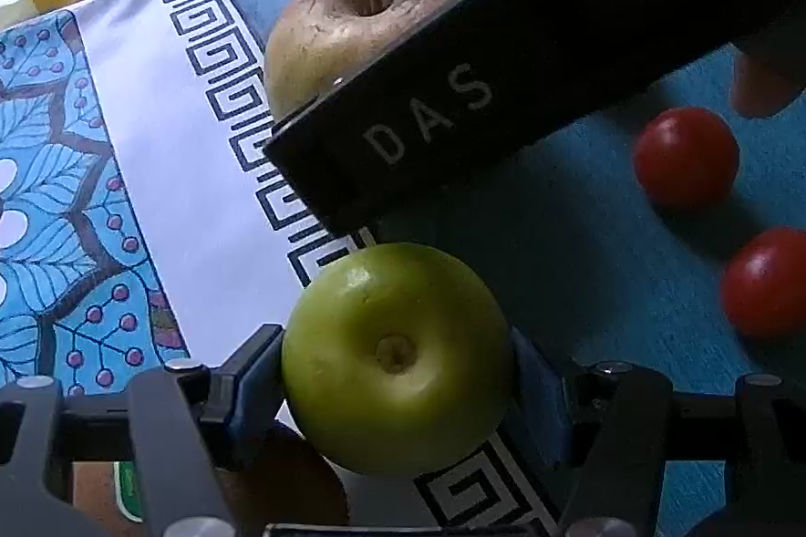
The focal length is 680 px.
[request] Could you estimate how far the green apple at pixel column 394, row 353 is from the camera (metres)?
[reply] Its depth is about 0.122 metres.
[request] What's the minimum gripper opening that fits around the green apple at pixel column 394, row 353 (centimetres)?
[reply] Maybe 4.4 centimetres.
